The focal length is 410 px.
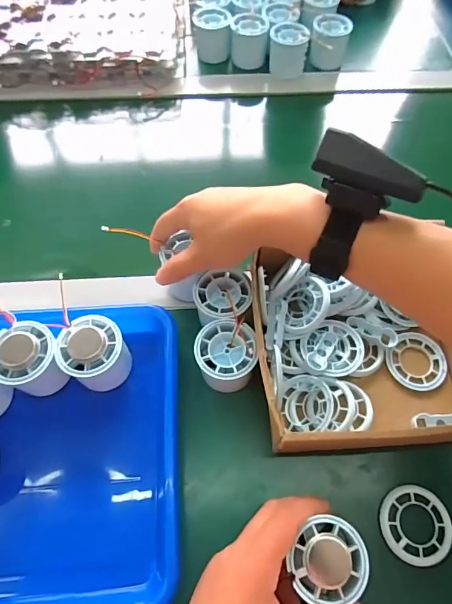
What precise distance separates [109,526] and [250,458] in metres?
0.172

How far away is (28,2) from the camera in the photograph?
0.593 m

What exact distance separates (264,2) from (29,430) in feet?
2.175

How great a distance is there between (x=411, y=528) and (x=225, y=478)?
156 millimetres

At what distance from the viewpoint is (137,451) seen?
0.432 m

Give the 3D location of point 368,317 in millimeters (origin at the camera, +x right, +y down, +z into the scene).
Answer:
(141, 15, 399)

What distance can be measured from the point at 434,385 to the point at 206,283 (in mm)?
235

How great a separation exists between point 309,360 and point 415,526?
15.7 cm

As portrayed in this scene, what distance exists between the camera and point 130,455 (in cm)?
43.1

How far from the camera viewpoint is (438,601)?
1.220 ft

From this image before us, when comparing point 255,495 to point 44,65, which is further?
point 44,65

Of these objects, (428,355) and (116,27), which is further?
(116,27)

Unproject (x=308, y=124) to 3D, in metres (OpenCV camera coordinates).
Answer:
(0.133, -0.283, 0.647)

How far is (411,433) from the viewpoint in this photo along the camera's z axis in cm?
30.0

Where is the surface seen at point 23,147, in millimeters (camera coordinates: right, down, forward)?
(-580, -442, 1188)

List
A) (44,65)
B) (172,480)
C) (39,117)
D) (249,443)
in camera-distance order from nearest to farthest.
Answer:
(172,480)
(249,443)
(44,65)
(39,117)

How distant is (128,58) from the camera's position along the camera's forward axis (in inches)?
22.45

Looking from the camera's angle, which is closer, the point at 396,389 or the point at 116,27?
the point at 396,389

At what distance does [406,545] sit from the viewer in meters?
0.320

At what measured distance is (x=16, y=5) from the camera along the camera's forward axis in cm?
58.7

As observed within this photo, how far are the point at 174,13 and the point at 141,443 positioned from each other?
602mm

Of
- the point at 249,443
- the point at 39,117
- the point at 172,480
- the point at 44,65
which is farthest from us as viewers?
the point at 39,117

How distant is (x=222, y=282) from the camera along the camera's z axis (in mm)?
386
